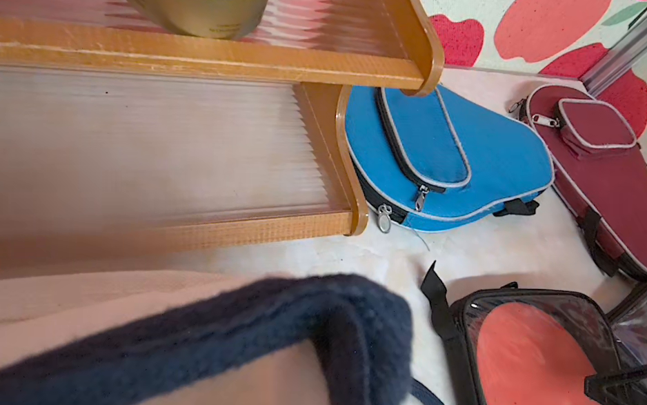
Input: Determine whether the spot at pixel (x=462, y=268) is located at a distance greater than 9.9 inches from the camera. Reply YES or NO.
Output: YES.
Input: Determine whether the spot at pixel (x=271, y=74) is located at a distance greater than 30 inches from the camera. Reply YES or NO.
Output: NO.
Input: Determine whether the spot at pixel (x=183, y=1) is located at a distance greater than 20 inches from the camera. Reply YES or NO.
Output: NO.
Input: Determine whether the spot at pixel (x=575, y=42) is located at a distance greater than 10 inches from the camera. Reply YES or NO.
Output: YES.
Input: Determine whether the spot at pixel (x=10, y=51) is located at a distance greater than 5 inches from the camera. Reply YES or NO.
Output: YES.
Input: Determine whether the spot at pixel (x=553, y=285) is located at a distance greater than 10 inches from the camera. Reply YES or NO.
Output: YES.
